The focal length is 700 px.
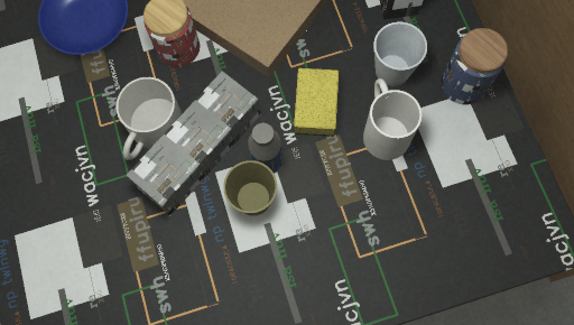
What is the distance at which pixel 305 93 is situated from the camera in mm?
1074

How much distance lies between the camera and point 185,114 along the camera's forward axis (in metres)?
1.033

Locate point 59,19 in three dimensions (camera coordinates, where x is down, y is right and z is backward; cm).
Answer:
(-24.2, -38.5, -115.3)

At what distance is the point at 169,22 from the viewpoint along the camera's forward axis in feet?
3.336

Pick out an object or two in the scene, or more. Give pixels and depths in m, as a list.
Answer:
- bottle (266, 146): 0.968 m
- jar (474, 65): 0.978 m
- mug (392, 121): 1.097 m
- cup (398, 52): 1.116 m

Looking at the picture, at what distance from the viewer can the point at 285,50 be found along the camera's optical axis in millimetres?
1110

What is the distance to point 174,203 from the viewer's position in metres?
1.036

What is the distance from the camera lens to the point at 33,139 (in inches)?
43.41

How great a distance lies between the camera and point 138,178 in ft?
3.306

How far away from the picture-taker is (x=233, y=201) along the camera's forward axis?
103.0cm
